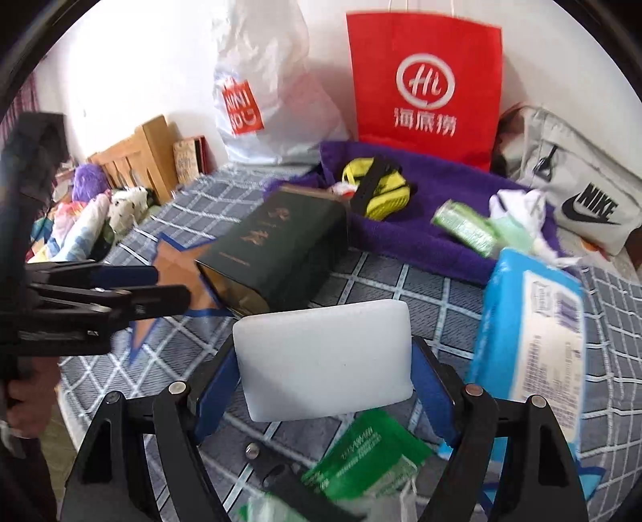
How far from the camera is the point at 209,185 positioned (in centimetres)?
38.6

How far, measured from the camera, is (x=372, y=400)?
102mm

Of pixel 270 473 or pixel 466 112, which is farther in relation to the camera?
pixel 466 112

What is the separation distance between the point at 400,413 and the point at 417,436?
2.1 cm

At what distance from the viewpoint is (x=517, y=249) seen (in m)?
0.212

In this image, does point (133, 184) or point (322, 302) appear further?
point (133, 184)

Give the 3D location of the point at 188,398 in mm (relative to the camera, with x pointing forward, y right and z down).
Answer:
(64, -45, 41)

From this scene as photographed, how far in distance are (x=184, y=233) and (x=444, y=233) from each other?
0.329 meters

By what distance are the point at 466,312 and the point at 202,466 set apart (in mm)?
213

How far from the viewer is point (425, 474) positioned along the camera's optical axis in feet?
0.359

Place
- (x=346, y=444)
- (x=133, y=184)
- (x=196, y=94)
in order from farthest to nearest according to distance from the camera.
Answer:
(x=133, y=184)
(x=196, y=94)
(x=346, y=444)

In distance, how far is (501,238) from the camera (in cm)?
17.9

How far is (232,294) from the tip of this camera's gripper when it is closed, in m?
0.092

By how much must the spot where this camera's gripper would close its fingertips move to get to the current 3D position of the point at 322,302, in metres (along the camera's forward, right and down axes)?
(0.083, -0.004, -0.012)

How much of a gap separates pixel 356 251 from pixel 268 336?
166mm

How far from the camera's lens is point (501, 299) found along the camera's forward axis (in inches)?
5.30

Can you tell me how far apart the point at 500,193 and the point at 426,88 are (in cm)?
18.1

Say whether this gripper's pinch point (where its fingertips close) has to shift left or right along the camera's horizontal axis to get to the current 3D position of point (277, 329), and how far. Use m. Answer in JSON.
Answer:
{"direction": "left", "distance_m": 0.022}

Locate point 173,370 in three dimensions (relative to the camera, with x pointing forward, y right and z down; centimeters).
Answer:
(17.1, -13.1, 8.3)

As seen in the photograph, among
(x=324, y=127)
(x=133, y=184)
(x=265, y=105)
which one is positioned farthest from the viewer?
(x=133, y=184)

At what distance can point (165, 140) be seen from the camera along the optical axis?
0.646m

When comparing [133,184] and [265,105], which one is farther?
[133,184]

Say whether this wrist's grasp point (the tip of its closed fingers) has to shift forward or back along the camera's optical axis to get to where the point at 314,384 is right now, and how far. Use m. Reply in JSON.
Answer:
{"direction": "back", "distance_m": 0.028}

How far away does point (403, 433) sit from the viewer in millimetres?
125

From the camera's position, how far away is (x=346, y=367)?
102 millimetres

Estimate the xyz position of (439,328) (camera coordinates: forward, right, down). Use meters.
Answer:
(0.183, 0.092, 0.045)

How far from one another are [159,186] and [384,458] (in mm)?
1055
